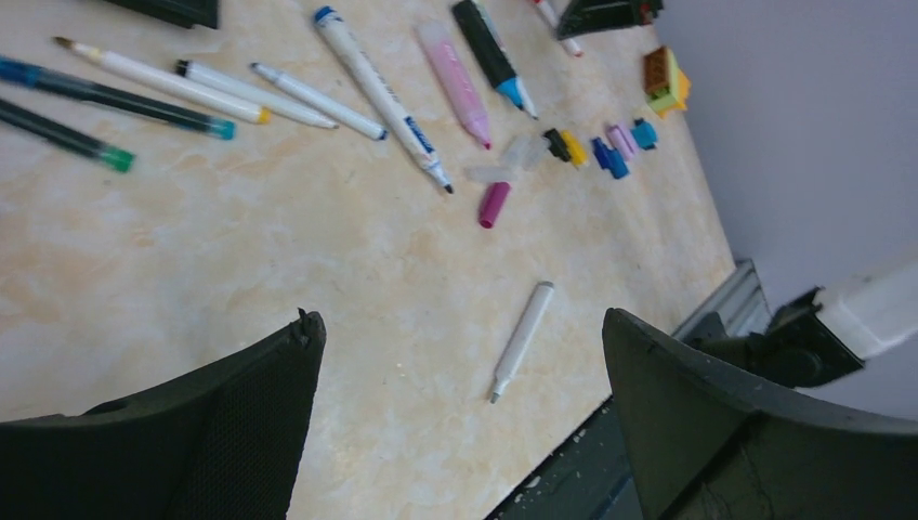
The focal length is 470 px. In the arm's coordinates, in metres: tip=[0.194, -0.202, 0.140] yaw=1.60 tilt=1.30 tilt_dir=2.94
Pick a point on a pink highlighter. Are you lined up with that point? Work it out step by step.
Pink highlighter: at (437, 48)
Going straight down, the gripper lands at: (305, 361)
Offset right in the picture ≈ 0.064 m
Offset up in the picture ≈ 0.232 m
Picture right, in the arm's axes = (cos(yaw), sin(yaw)) = (cos(1.60), sin(1.60)) = (-0.029, 1.000)
Picture up, in the arm's axes = (-sin(yaw), cos(yaw)) = (-1.000, -0.029)
Move = offset right × picture right + offset up × picture up = 0.064 × (-0.029, 1.000) + 0.232 × (-1.000, -0.029) = (-0.234, 0.057) m
New position = tip + move = (0.194, -0.202) + (-0.234, 0.057) = (-0.040, -0.145) m
Length of the move = √((-0.234)² + 0.057²) = 0.241 m
Lined up (within 0.02 m)? 0.241 ≥ 0.02, so no
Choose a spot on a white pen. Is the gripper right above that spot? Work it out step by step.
White pen: at (113, 62)
Going straight down, the gripper lands at: (305, 361)
Offset right in the picture ≈ -0.110 m
Offset up in the picture ≈ 0.120 m
Picture right, in the arm's axes = (cos(yaw), sin(yaw)) = (cos(1.60), sin(1.60)) = (-0.029, 1.000)
Picture up, in the arm's axes = (-sin(yaw), cos(yaw)) = (-1.000, -0.029)
Move = offset right × picture right + offset up × picture up = -0.110 × (-0.029, 1.000) + 0.120 × (-1.000, -0.029) = (-0.117, -0.113) m
New position = tip + move = (0.194, -0.202) + (-0.117, -0.113) = (0.077, -0.315) m
Length of the move = √((-0.117)² + (-0.113)²) = 0.163 m
Lined up (within 0.02 m)? 0.163 ≥ 0.02, so no
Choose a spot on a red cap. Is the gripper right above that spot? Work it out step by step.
Red cap: at (492, 203)
Going straight down, the gripper lands at: (305, 361)
Offset right in the picture ≈ 0.124 m
Offset up in the picture ≈ 0.126 m
Picture right, in the arm's axes = (cos(yaw), sin(yaw)) = (cos(1.60), sin(1.60)) = (-0.029, 1.000)
Picture up, in the arm's axes = (-sin(yaw), cos(yaw)) = (-1.000, -0.029)
Move = offset right × picture right + offset up × picture up = 0.124 × (-0.029, 1.000) + 0.126 × (-1.000, -0.029) = (-0.130, 0.120) m
New position = tip + move = (0.194, -0.202) + (-0.130, 0.120) = (0.064, -0.082) m
Length of the move = √((-0.130)² + 0.120²) = 0.177 m
Lined up (within 0.02 m)? 0.177 ≥ 0.02, so no
